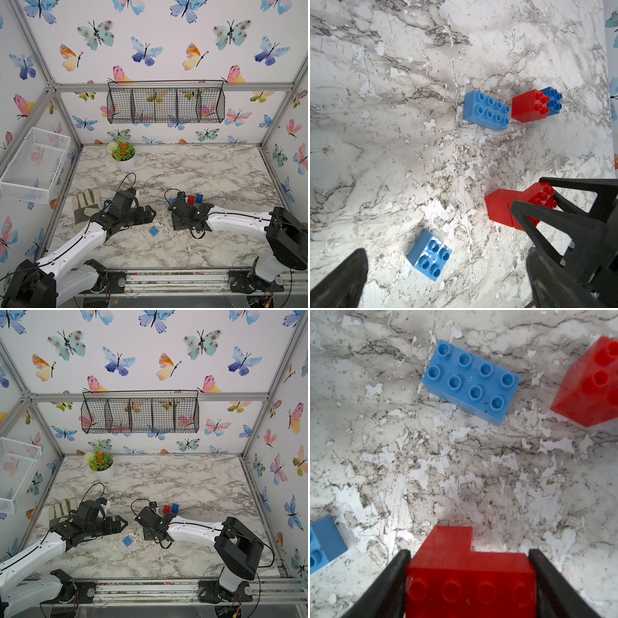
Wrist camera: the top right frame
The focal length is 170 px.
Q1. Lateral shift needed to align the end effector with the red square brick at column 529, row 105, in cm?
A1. The lateral move that lines the hand up with the red square brick at column 529, row 105 is 12.6 centimeters right.

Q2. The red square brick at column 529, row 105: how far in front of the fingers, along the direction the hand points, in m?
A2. The approach depth from the fingertips to the red square brick at column 529, row 105 is about 0.193 meters.

